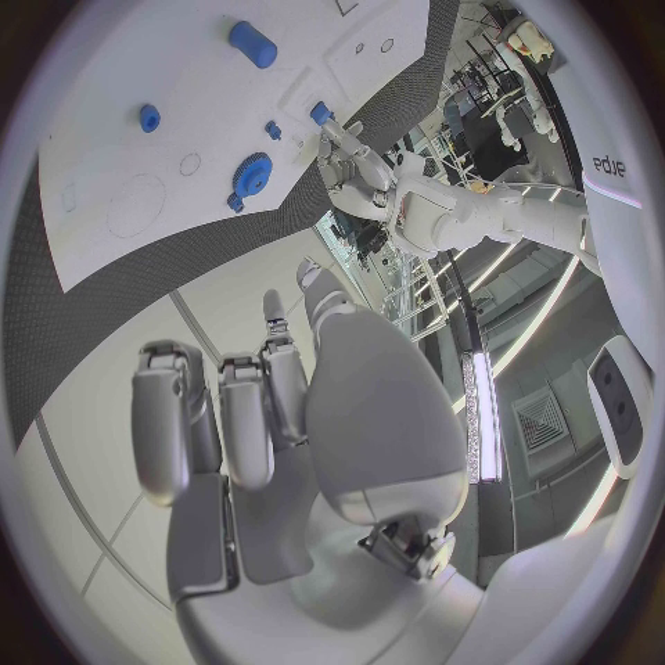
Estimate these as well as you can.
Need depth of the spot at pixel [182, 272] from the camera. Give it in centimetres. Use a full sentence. Along the camera's viewing axis, the spot at pixel [182, 272] is 28.2 cm out.
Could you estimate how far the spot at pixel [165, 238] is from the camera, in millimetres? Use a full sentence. Measured from the camera, the spot at pixel [165, 238] is 183 mm away.
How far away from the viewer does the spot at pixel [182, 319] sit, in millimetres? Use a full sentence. From the lens, the spot at pixel [182, 319] is about 659 mm away.
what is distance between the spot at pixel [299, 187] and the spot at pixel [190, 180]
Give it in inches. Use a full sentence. The spot at pixel [299, 187] and the spot at pixel [190, 180] are 11.2 in apart.
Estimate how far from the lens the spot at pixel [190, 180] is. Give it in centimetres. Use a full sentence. Measured from the camera, the spot at pixel [190, 180] is 14.9 cm away.
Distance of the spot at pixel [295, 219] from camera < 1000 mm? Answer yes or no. Yes
